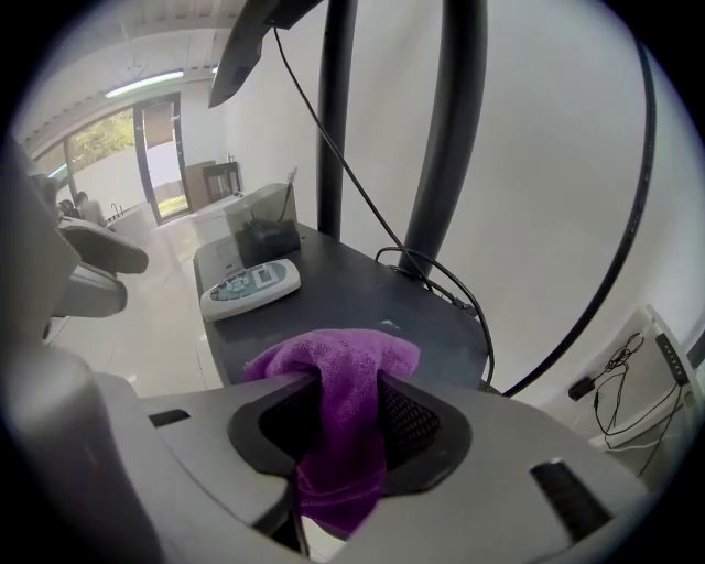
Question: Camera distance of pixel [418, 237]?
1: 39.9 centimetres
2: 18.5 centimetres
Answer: 2

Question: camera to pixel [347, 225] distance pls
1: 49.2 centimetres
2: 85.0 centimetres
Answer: 2

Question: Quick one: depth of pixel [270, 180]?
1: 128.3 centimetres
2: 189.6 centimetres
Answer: 1

